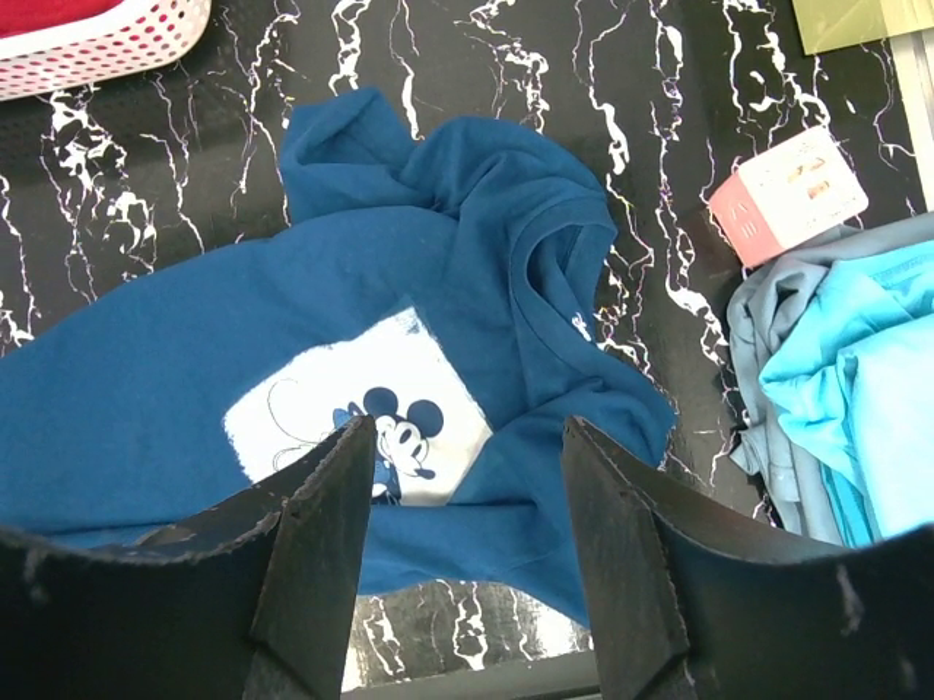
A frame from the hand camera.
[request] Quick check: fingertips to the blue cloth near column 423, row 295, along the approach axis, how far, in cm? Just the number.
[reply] 21.5
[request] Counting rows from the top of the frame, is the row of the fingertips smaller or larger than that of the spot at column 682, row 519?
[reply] smaller
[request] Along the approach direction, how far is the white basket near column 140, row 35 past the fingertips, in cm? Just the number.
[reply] 31.9
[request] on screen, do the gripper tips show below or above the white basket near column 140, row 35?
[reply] below
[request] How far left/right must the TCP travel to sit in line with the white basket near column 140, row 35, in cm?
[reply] left by 21.5
